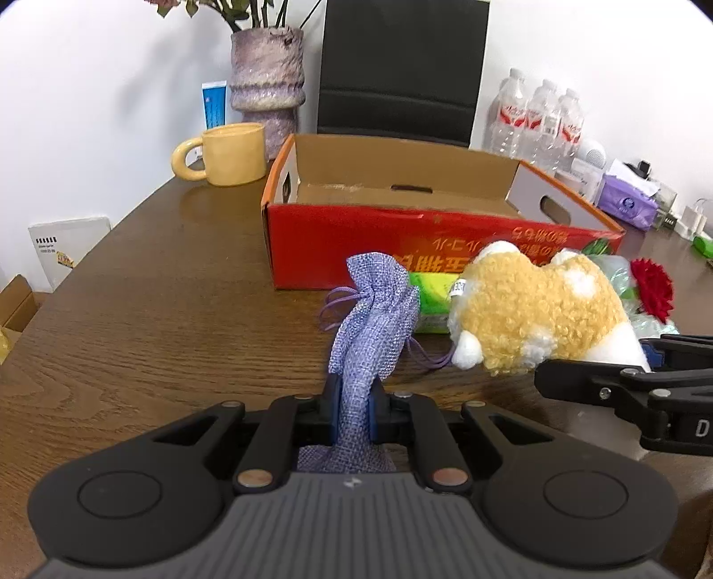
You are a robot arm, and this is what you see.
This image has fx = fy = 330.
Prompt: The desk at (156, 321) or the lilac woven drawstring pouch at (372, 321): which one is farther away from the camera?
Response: The desk

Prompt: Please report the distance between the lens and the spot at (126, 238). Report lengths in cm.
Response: 30.8 cm

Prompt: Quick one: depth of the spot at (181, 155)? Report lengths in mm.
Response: 388 mm

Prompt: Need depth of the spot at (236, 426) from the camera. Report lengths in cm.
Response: 8.2 cm

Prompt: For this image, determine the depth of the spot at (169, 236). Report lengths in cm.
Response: 31.2 cm

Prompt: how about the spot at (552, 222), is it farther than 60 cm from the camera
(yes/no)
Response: No

